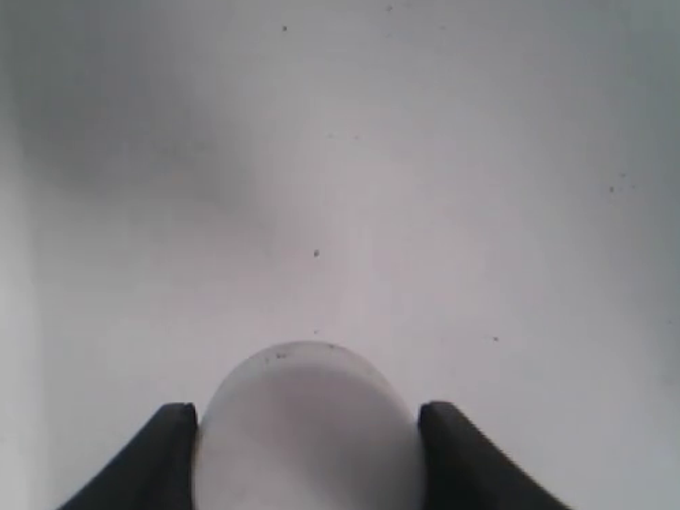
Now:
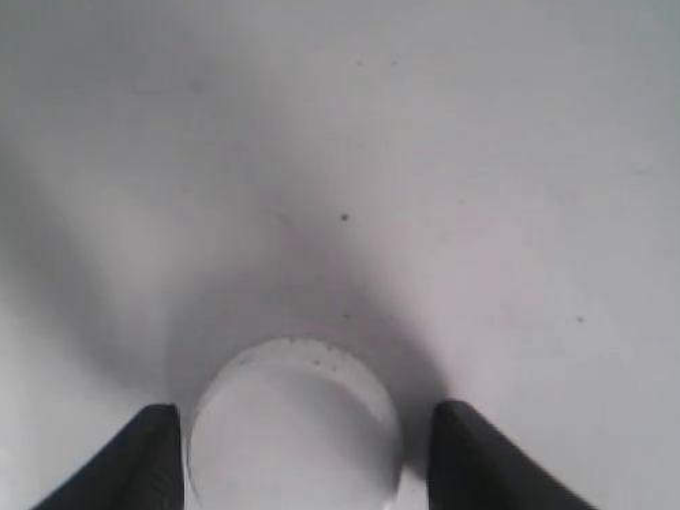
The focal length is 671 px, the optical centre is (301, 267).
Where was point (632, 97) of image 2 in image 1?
[528, 175]
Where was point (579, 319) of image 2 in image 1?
[492, 337]
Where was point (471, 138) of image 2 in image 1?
[414, 199]
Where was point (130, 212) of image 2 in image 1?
[150, 245]
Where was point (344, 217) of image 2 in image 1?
[318, 255]
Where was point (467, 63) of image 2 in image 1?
[411, 145]
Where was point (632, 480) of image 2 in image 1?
[532, 463]
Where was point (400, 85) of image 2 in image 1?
[363, 158]
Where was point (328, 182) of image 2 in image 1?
[306, 227]
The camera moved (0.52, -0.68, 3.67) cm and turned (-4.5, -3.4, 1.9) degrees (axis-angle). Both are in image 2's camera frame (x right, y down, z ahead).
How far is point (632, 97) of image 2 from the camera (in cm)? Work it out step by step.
In image 1: (528, 175)
Lens distortion: small
With the camera's turn undone = (528, 175) rotated by (4.5, 3.4, -1.9) degrees = (573, 109)
Disparity in x = 573 − 632 = -59 px
Pixels from centre = 573 − 301 = 272 px
Depth = (focal length × move right − pixels from centre × move ahead) ÷ disparity = (671 × 0.52 − 272 × 3.67) ÷ (-59) = (348.92 − 998.24) ÷ (-59) = -649.32 ÷ (-59) = 11.0 cm
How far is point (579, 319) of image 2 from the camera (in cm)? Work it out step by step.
In image 1: (492, 337)
Lens distortion: small
With the camera's turn undone = (492, 337) rotated by (4.5, 3.4, -1.9) degrees = (536, 278)
Disparity in x = 536 − 579 = -43 px
Pixels from centre = 536 − 301 = 235 px
Depth = (focal length × move right − pixels from centre × move ahead) ÷ disparity = (671 × 0.52 − 235 × 3.67) ÷ (-43) = (348.92 − 862.45) ÷ (-43) = -513.53 ÷ (-43) = 11.9 cm
